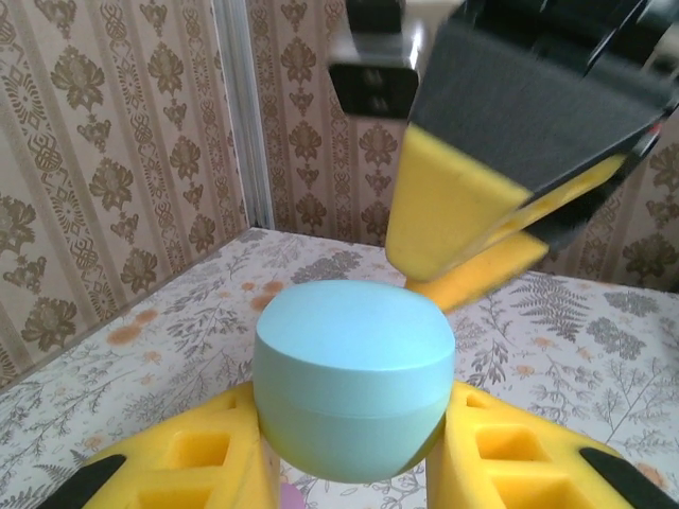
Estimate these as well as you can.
Operator: Which is the closer of the two, the light blue charging case at (355, 387) or the point at (190, 97)?
1) the light blue charging case at (355, 387)
2) the point at (190, 97)
Robot: 1)
Operator: The point at (28, 117) closer than the point at (375, 141)?
1) No
2) Yes
Robot: 2)
Operator: between the point at (606, 133) and the point at (506, 365) which is further from camera
1) the point at (606, 133)
2) the point at (506, 365)
Robot: 2)
